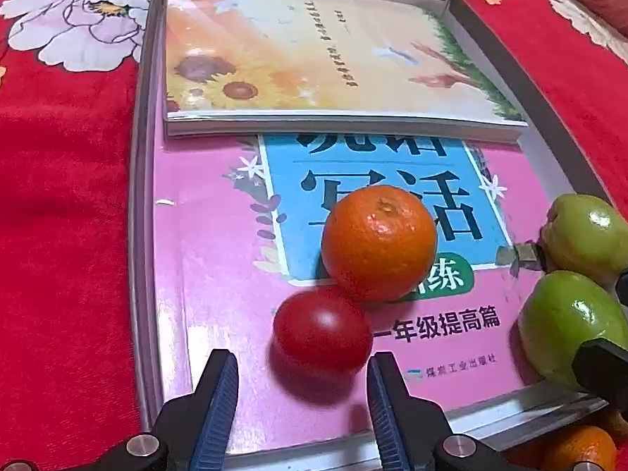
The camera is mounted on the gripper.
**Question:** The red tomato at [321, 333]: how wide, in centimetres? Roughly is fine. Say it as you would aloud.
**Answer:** three centimetres

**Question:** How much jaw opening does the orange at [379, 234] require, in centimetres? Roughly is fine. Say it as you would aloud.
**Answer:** four centimetres

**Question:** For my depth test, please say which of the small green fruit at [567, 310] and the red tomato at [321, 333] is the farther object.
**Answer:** the small green fruit

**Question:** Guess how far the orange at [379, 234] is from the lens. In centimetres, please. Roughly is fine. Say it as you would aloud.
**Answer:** fourteen centimetres

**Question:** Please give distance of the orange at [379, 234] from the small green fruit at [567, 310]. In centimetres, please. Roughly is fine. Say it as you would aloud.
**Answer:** eight centimetres

